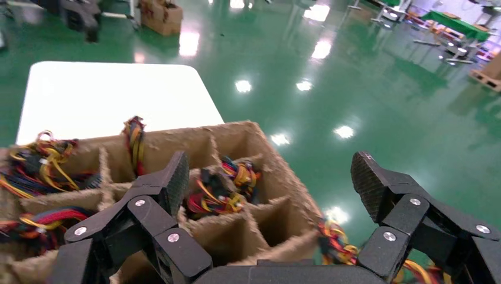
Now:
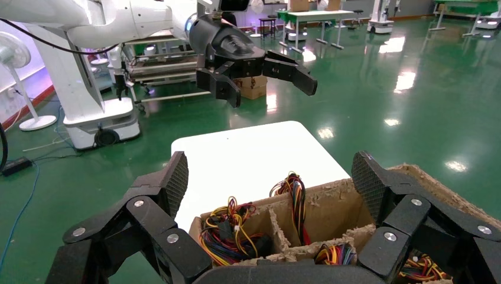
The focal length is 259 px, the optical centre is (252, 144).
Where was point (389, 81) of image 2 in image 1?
[306, 47]
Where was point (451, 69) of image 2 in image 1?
[356, 48]
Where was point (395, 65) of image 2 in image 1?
[314, 33]
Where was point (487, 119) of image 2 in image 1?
[367, 98]
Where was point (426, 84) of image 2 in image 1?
[336, 58]
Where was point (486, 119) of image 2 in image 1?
[366, 97]
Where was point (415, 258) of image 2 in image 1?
[221, 198]
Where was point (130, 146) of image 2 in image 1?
out of view
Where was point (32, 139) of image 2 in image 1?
out of view
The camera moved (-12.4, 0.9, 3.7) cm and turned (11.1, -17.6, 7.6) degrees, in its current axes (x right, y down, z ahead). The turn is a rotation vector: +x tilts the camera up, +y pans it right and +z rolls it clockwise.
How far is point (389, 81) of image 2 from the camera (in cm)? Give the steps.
Match in image 1: (306, 47)
Lens distortion: small
Corrected for the turn = (306, 47) rotated by (-11.1, 17.6, -7.6) degrees = (380, 82)
Disparity in x = 380 - 389 = -9 px, too small to triangulate
Depth by eye: about 302.9 cm
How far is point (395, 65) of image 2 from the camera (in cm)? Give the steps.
Match in image 1: (314, 33)
Lens distortion: small
Corrected for the turn = (314, 33) rotated by (-11.1, 17.6, -7.6) degrees = (386, 66)
Disparity in x = 386 - 395 = -9 px, too small to triangulate
Depth by eye: about 349.5 cm
